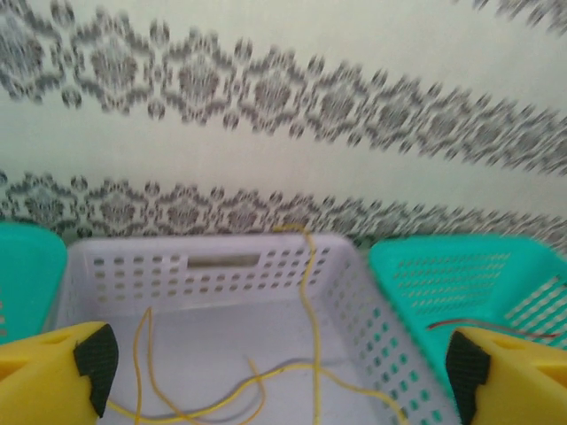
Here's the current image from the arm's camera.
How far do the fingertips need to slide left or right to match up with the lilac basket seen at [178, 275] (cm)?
9.1 left

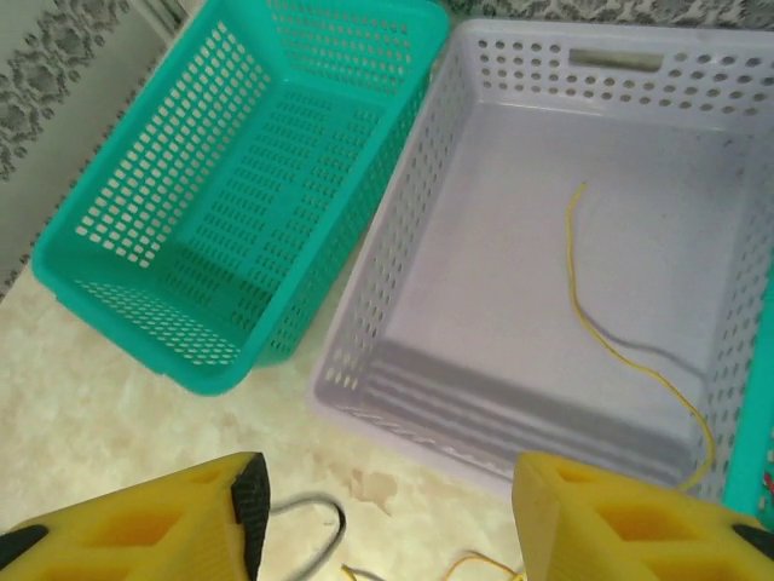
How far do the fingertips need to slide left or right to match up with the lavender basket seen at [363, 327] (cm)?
1.8 left

